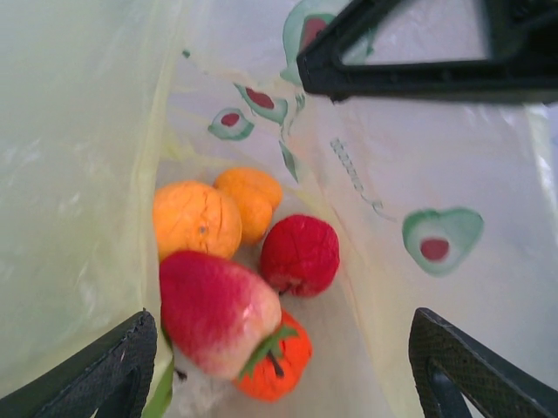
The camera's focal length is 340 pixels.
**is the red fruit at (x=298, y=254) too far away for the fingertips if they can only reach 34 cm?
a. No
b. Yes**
a

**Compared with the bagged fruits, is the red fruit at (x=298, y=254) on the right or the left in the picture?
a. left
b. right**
b

